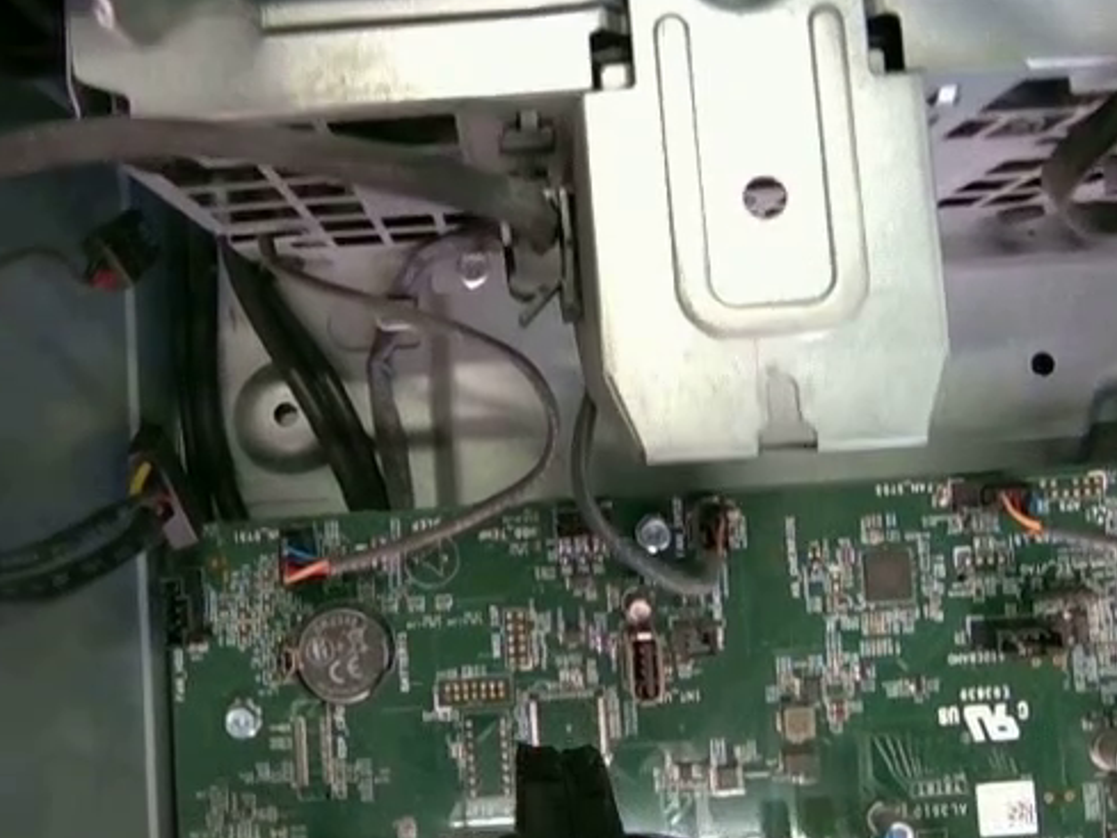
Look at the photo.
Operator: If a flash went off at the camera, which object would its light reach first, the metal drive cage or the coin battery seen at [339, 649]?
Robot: the metal drive cage
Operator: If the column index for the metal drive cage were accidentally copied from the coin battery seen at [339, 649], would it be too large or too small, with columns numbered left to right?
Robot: too small
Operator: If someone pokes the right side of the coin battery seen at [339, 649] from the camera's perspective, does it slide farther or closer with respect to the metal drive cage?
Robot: farther
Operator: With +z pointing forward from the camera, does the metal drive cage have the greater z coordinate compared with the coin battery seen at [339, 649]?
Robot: no
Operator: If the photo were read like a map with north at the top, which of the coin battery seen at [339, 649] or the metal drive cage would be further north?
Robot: the metal drive cage
